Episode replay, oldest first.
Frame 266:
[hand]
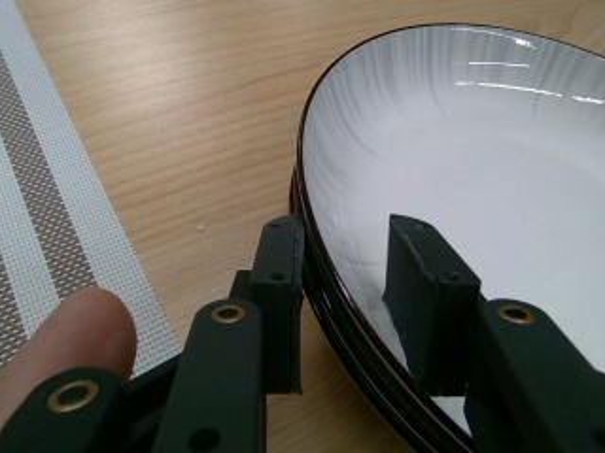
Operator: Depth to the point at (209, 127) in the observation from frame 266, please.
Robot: 7.2 inches
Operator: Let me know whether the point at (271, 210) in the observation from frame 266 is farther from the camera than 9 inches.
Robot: no
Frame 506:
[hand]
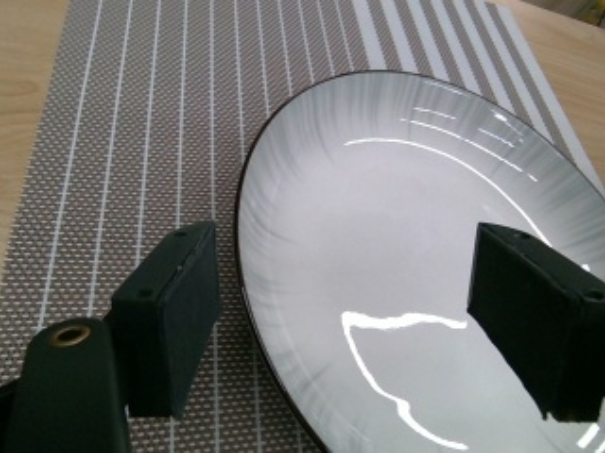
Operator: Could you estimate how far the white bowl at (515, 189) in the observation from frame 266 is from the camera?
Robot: 6.6 inches
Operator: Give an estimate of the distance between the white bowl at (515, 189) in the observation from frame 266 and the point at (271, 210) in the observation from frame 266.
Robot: 4.0 inches
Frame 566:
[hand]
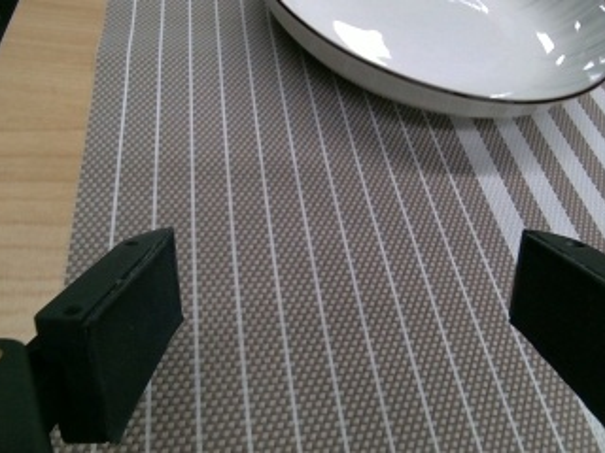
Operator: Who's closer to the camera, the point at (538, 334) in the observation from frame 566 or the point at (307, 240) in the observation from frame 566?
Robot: the point at (538, 334) in the observation from frame 566
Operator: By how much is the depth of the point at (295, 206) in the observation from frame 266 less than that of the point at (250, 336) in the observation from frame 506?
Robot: 1.0 inches
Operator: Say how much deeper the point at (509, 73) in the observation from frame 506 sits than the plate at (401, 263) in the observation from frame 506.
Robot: 4.2 inches
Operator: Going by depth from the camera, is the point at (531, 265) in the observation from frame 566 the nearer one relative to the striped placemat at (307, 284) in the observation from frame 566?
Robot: yes
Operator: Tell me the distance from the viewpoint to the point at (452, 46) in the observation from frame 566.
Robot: 8.5 inches
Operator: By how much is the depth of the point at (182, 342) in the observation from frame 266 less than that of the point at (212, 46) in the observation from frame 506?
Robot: 2.8 inches
